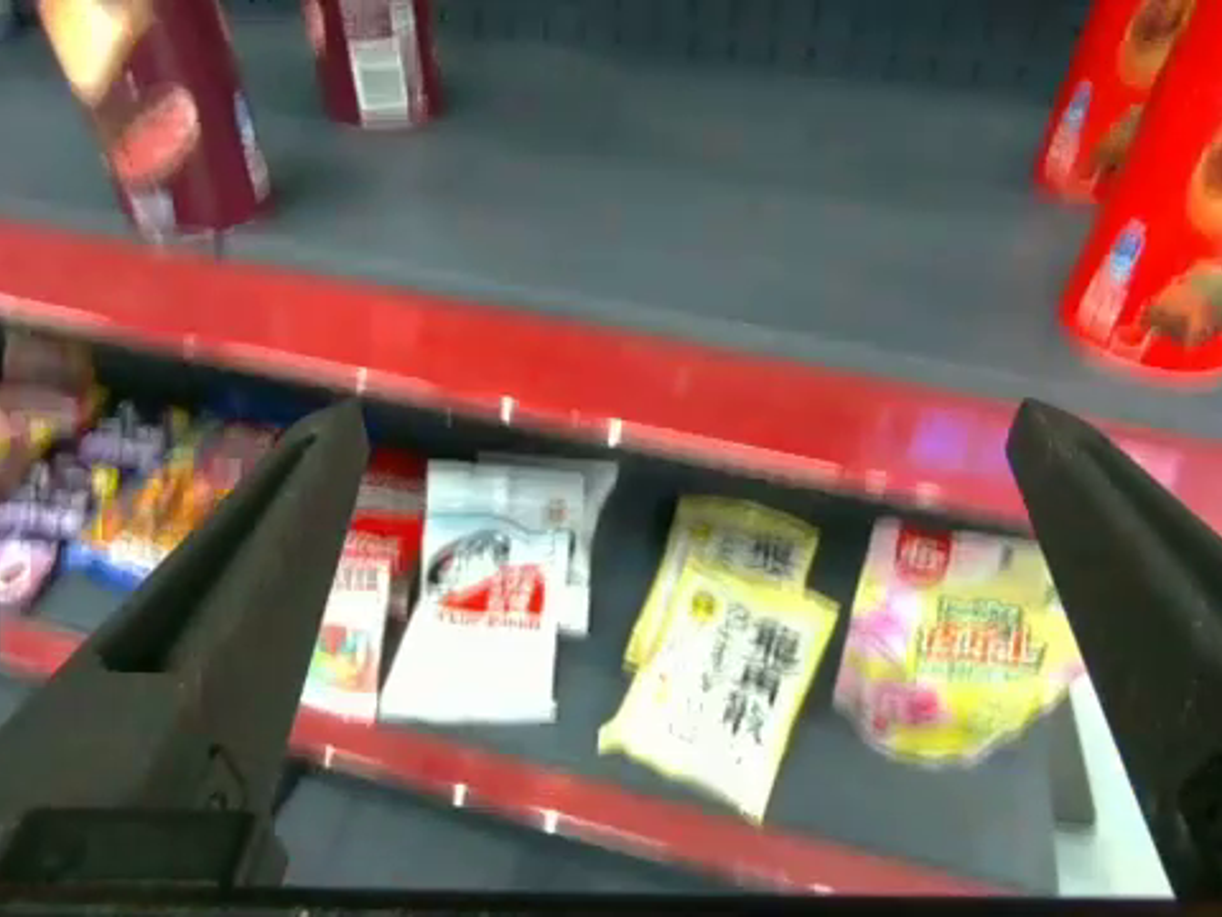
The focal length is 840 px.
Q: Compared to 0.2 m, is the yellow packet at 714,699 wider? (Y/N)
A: N.
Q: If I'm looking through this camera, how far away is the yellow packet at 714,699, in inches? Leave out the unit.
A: 25.6
